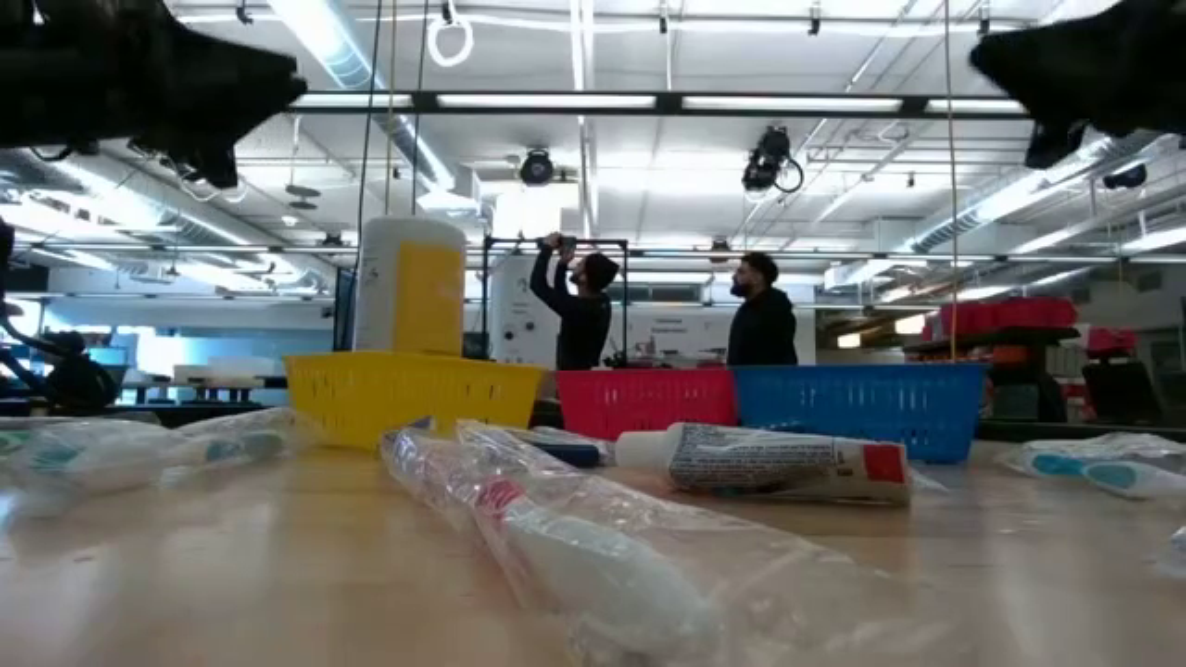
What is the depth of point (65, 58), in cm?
35.6
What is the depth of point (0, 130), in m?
0.360
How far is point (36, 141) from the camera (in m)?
0.374
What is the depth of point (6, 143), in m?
0.370
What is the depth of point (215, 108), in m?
0.412
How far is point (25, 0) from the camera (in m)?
0.385
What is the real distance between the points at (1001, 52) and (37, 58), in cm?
58.0
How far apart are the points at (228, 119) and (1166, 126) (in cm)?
59.6
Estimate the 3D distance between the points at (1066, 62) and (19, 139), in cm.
63.2
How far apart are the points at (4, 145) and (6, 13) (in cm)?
8.0
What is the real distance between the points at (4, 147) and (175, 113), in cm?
9.5
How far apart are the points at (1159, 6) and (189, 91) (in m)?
0.595
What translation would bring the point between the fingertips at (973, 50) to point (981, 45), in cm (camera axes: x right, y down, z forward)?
-0.2, 0.1, -1.0
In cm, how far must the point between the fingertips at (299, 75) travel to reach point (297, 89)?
1.3
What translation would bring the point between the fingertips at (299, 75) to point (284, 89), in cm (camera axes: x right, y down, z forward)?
-1.4, 0.7, 0.8
